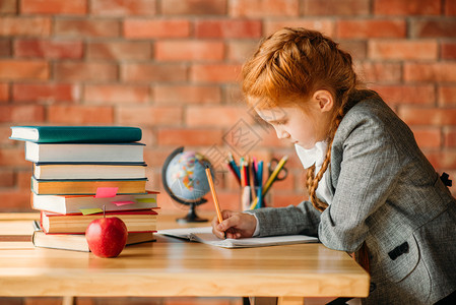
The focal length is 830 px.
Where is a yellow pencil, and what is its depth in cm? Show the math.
Location: (213, 193)
Opposite edges: (206, 165), (220, 222)
Size in pixels = √((220 - 206)² + (222 - 165)²) = 59 px
True size ≈ 12.5 cm
Depth = focal length · true size / size in pixels = 830 · 12.5 / 59 = 175.8 cm
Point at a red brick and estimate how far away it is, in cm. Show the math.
Location: (371, 28)
Opposite edges: (337, 28), (405, 27)
Size in pixels = √((405 - 337)² + (28 - 27)²) = 68 px
True size ≈ 21.5 cm
Depth = focal length · true size / size in pixels = 830 · 21.5 / 68 = 262.4 cm
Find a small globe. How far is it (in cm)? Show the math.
Location: (188, 176)
Opposite edges: (184, 151), (191, 200)
Size in pixels = √((191 - 184)² + (200 - 151)²) = 49 px
True size ≈ 12.7 cm
Depth = focal length · true size / size in pixels = 830 · 12.7 / 49 = 215.1 cm
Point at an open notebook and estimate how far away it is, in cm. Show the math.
Location: (236, 243)
Opposite edges: (156, 233), (317, 241)
Size in pixels = √((317 - 156)² + (241 - 233)²) = 161 px
True size ≈ 33.6 cm
Depth = focal length · true size / size in pixels = 830 · 33.6 / 161 = 173.2 cm
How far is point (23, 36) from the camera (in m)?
2.59
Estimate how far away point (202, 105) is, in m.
2.62
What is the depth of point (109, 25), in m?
2.60
